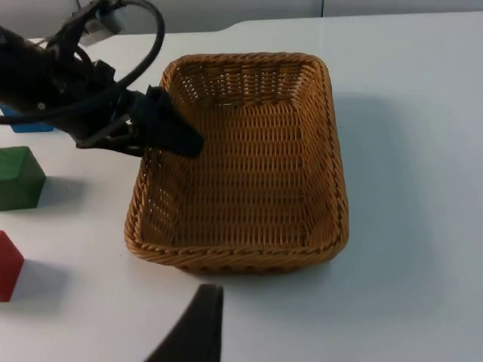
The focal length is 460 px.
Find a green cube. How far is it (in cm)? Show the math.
Position in the image: (23, 176)
Opposite edges: (22, 146), (22, 208)
Size in pixels = 208 - 146 = 62 px
Actual size: about 6.8 cm
Distance = focal length * actual size / size in pixels = 460 * 6.8 / 62 = 50.5 cm
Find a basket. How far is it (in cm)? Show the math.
Position in the image: (259, 205)
Opposite edges: (141, 162), (341, 162)
Size in pixels = 341 - 141 = 200 px
Actual size: about 19.2 cm
Distance = focal length * actual size / size in pixels = 460 * 19.2 / 200 = 44.2 cm
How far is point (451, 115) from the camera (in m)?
0.577
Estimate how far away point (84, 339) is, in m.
0.410
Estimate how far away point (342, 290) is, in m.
0.427
